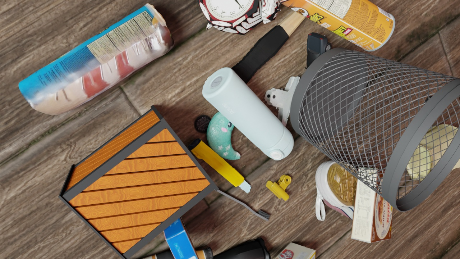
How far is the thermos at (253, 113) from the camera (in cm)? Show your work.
Opposite edges: (210, 75), (289, 154)
Real size across the view ≈ 20.0 cm
Apparent size = √((289 − 210)² + (154 − 75)²) = 112 px
Focal length ≈ 330 px
Depth = focal length × real size ÷ apparent size = 330 × 20.0 ÷ 112 = 58.9 cm
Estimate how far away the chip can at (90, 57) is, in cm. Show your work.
Opposite edges: (30, 105), (165, 21)
Real size across the view ≈ 24.7 cm
Apparent size = √((165 − 30)² + (105 − 21)²) = 159 px
Depth = focal length × real size ÷ apparent size = 330 × 24.7 ÷ 159 = 51.3 cm
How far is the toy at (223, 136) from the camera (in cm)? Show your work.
Opposite edges: (217, 112), (227, 159)
Real size across the view ≈ 9.2 cm
Apparent size = √((227 − 217)² + (159 − 112)²) = 48 px
Depth = focal length × real size ÷ apparent size = 330 × 9.2 ÷ 48 = 63.2 cm
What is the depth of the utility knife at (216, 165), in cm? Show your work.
Opposite edges: (191, 142), (249, 191)
Real size across the view ≈ 14.6 cm
Apparent size = √((249 − 191)² + (191 − 142)²) = 76 px
Depth = focal length × real size ÷ apparent size = 330 × 14.6 ÷ 76 = 63.4 cm
